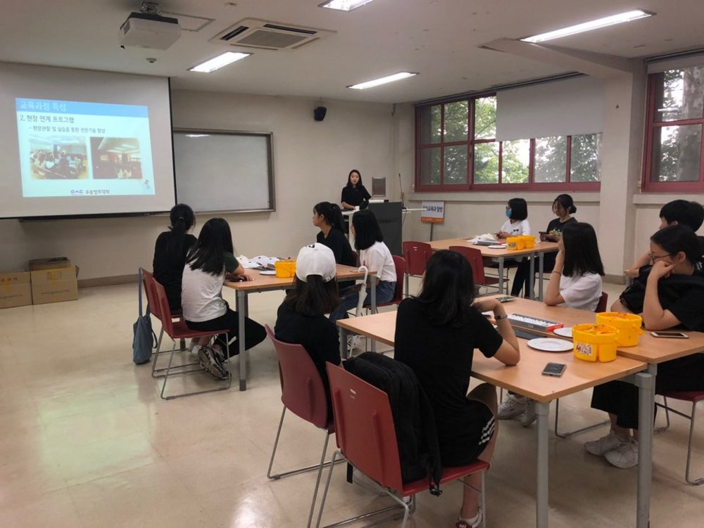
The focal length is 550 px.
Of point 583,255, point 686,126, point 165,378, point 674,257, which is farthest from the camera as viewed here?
point 686,126

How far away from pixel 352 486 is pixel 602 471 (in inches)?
46.8

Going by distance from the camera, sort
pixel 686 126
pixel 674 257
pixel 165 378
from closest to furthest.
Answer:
1. pixel 674 257
2. pixel 165 378
3. pixel 686 126

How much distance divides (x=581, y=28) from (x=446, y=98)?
4099 millimetres

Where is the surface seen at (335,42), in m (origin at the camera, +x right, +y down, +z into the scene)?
(-0.17, -2.22, 5.48)

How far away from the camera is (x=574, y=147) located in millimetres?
7711

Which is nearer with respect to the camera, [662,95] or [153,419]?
[153,419]

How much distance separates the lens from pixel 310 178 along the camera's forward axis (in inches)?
359

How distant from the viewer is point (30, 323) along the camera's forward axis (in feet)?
18.2

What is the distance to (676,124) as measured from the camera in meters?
6.56

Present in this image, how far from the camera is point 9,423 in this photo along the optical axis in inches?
127

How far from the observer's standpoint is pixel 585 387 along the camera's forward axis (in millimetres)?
1827

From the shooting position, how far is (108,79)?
6.65m

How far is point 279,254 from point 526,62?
15.3 feet

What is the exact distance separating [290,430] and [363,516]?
0.92m

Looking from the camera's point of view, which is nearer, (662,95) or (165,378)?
(165,378)

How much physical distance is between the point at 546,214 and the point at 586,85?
1831 millimetres

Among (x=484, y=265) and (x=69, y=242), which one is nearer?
(x=484, y=265)

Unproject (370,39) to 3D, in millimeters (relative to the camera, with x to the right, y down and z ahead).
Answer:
(184, -2212, 5395)

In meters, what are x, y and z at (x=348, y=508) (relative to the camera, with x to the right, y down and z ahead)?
(-0.02, 1.04, 2.32)

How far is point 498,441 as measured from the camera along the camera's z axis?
2896 mm

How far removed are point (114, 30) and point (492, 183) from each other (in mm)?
5915

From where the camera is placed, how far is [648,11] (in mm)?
4707
